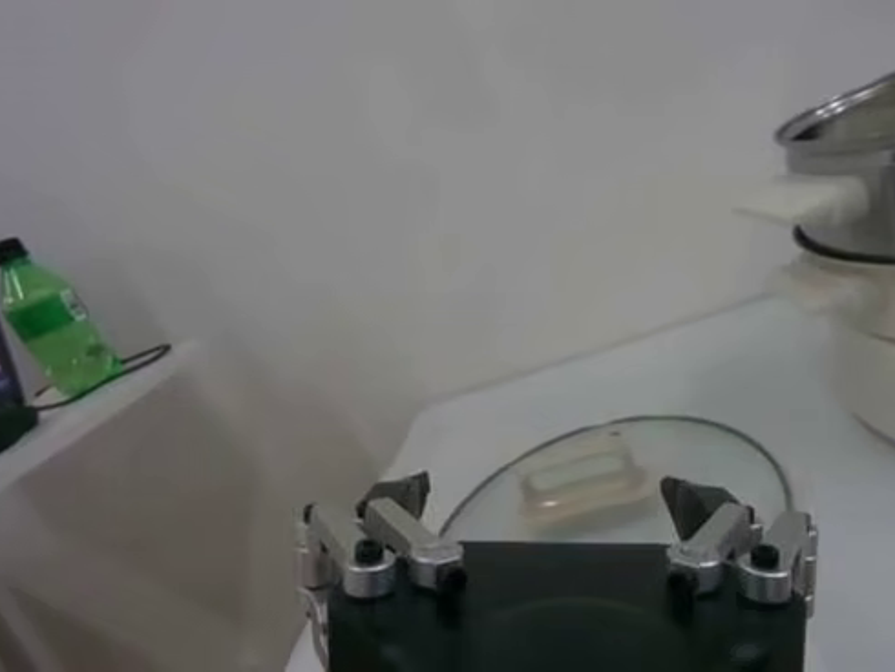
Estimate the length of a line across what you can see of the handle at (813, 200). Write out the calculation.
True size ≈ 7.6 cm
Edge pixels: (742, 200), (868, 200)
Size in the image = 868 - 742 = 126 px
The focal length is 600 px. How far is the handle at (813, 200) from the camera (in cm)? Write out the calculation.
Distance from the camera = focal length · true size / size in the image = 600 · 7.6 / 126 = 36.2 cm
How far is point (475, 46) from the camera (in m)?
0.649
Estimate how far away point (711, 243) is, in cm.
70.4
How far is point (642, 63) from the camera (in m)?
0.639
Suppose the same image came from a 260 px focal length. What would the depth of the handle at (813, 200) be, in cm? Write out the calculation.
Distance from the camera = focal length · true size / size in the image = 260 · 7.6 / 126 = 15.7 cm
